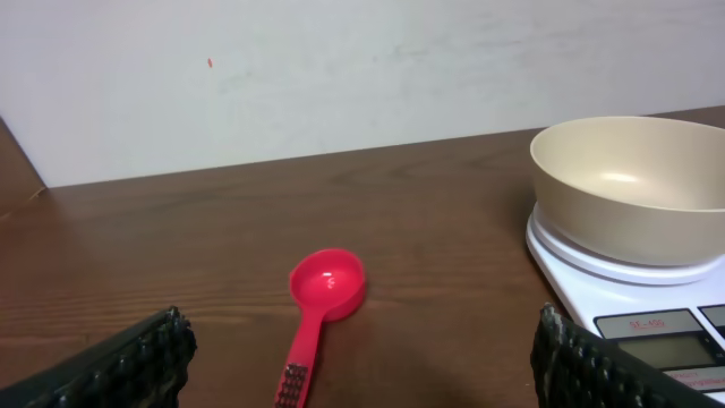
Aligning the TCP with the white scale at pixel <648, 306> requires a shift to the right.
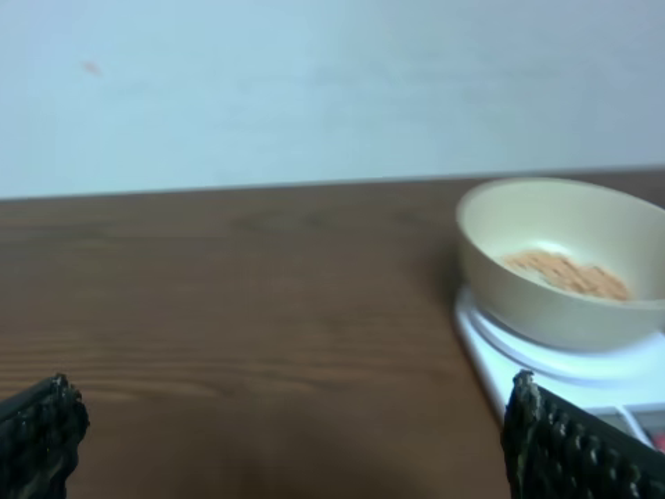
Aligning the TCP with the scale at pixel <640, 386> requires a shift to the right.
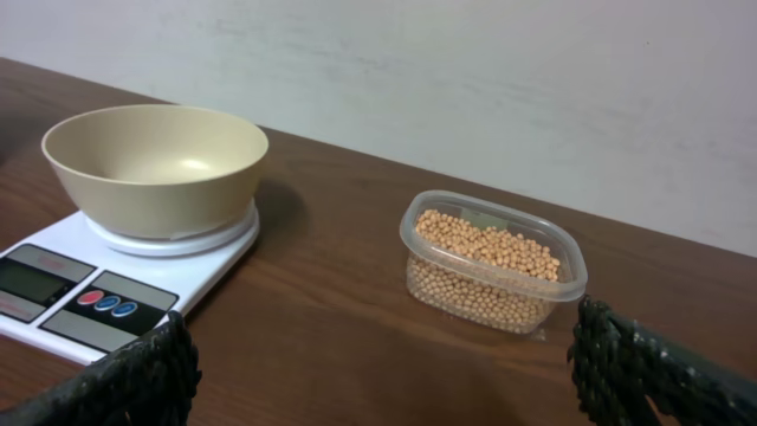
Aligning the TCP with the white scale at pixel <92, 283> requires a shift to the left.
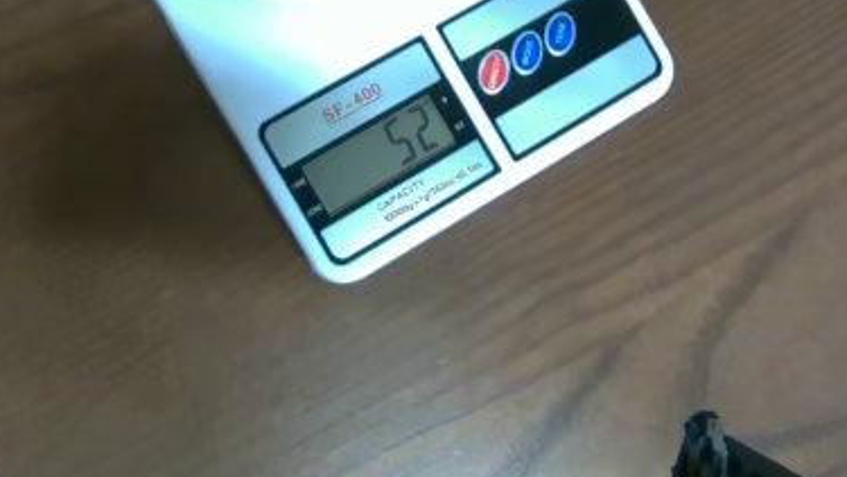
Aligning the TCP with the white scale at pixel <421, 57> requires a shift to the right.
